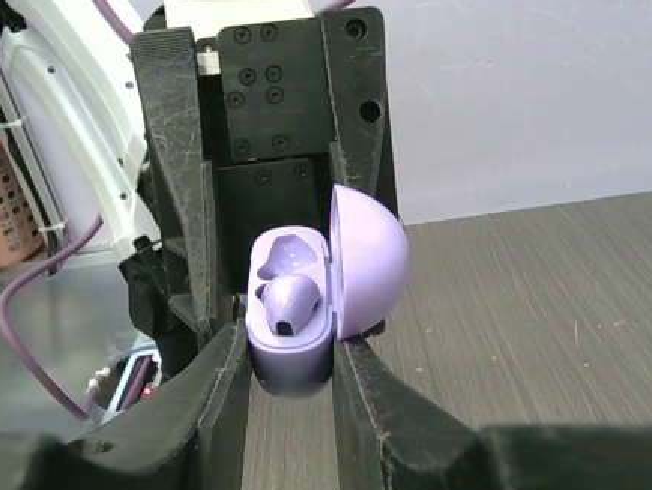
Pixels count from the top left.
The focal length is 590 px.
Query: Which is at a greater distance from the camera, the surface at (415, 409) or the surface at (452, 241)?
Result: the surface at (452, 241)
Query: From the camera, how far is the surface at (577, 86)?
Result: about 73.3 cm
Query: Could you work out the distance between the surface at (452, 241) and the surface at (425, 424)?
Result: about 63.4 cm
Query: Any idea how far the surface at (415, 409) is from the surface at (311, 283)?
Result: about 5.4 cm
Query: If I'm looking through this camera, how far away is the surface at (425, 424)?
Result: about 8.3 cm
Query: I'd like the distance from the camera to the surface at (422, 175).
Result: about 78.5 cm
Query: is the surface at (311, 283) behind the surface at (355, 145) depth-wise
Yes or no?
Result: no
